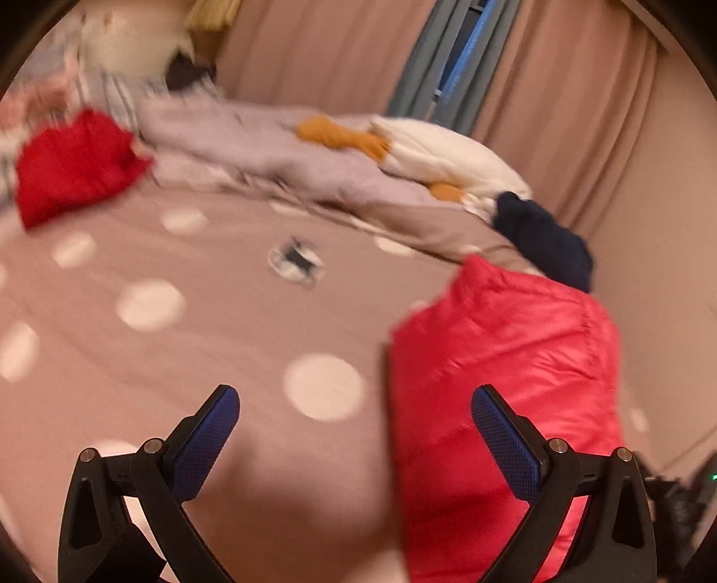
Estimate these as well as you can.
(1) Determine the distance from the surface at [318, 437] to the surface at [477, 298].
Solution: Roughly 16 cm
(2) Need to know if the surface at [339, 80] is further from the camera than the surface at [318, 437].
Solution: Yes
(3) What distance separates the surface at [477, 298] from the camera?
Solution: Roughly 20 cm
